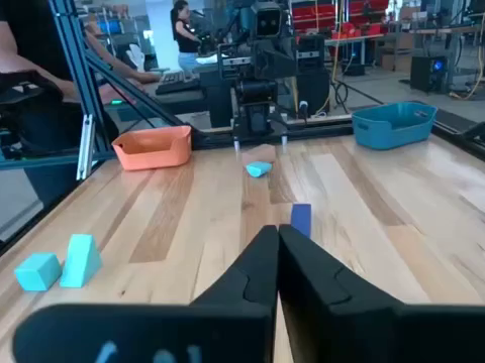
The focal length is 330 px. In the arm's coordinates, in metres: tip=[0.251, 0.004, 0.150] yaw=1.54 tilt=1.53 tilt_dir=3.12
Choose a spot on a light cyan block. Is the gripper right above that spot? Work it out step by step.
Light cyan block: pixel (36, 272)
Where the gripper would land: below the image
Gap right in the image: about -0.255 m
Gap up in the image: about 0.190 m
Image right, in the arm's axes = (cos(yaw), sin(yaw)) = (cos(1.54), sin(1.54)) = (0.031, 1.000)
Image up, in the arm's axes = (-sin(yaw), cos(yaw)) = (-1.000, 0.031)
Move = gap right * image right + gap up * image up = -0.255 * (0.031, 1.000) + 0.190 * (-1.000, 0.031) = (-0.198, -0.249) m
Target = tip + move = (0.251, 0.004) + (-0.198, -0.249) = (0.053, -0.245) m
Distance to move = sqrt((-0.198)^2 + (-0.249)^2) = 0.318 m
Lined up (within 0.02 m)? 0.318 >= 0.02, so no
